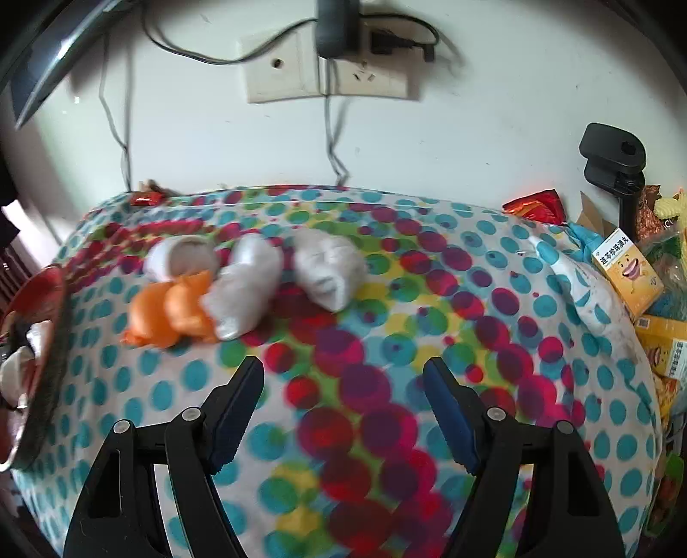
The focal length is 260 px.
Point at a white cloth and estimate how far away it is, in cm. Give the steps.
Location: (330, 268)
Edge pixels: (304, 290), (344, 237)
Size in pixels = sqrt((344 - 304)^2 + (290 - 237)^2) = 66 px
Actual size ≈ 4.8 cm
Distance from the camera = focal length * actual size / size in pixels = 260 * 4.8 / 66 = 18.9 cm
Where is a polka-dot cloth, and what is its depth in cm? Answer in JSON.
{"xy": [342, 468], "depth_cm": 12.5}
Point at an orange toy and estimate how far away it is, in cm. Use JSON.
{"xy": [187, 316], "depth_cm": 15.0}
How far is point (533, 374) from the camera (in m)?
0.147
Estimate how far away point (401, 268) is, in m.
0.217
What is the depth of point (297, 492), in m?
0.115
